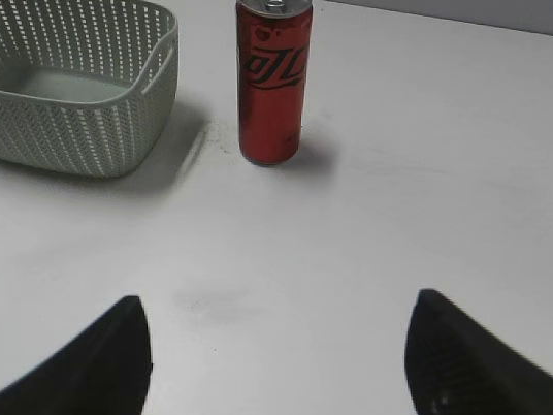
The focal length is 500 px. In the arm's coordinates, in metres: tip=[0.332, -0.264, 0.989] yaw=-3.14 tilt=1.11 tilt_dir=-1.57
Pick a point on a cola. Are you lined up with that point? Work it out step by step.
Cola: pixel (273, 82)
Spot straight below the gripper: below the picture
Error right in the picture ~ -0.001 m
Error up in the picture ~ 0.267 m
Picture right, in the arm's axes = (cos(yaw), sin(yaw)) = (cos(-3.14), sin(-3.14)) = (-1.000, -0.002)
Picture up, in the arm's axes = (-sin(yaw), cos(yaw)) = (0.002, -1.000)
Move = error right * picture right + error up * picture up = -0.001 * (-1.000, -0.002) + 0.267 * (0.002, -1.000) = (0.002, -0.267) m
Goal = tip + move = (0.332, -0.264) + (0.002, -0.267) = (0.334, -0.531) m
Length of the move = sqrt(0.002**2 + (-0.267)**2) = 0.267 m
Lined up (within 0.02 m)? 0.267 >= 0.02, so no
